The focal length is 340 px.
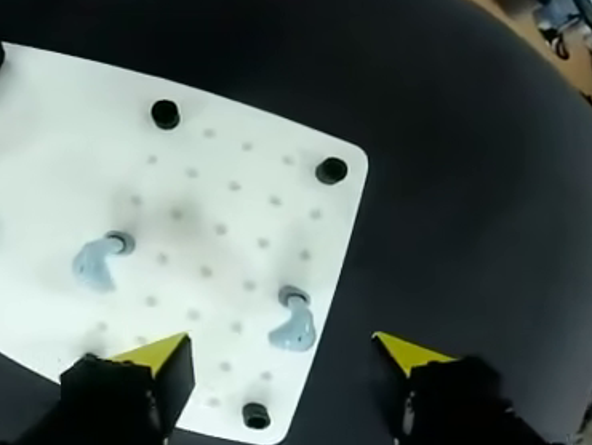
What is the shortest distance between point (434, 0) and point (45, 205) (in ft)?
0.93

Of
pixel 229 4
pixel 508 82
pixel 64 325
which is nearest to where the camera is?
pixel 64 325

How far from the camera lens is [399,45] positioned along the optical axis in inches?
7.34

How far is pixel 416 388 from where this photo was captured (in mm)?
69

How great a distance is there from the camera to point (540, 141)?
21.7 centimetres

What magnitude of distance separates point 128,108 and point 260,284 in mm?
105

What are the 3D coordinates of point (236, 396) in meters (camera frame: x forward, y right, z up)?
(0.146, -0.029, -0.083)

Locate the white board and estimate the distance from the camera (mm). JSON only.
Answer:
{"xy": [29, 181], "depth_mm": 126}

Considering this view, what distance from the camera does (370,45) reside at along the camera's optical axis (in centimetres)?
18.1

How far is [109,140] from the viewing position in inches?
5.44

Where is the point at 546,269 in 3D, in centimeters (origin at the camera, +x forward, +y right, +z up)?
(21.0, 19.5, -3.7)

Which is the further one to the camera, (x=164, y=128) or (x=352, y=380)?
(x=352, y=380)

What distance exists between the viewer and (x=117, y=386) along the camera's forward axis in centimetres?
7.0

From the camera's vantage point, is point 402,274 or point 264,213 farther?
point 402,274

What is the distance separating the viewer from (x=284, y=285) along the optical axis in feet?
0.50

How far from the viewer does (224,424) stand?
0.14 m

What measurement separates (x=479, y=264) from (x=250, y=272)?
14.1 cm

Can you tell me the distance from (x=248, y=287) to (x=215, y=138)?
0.230 ft
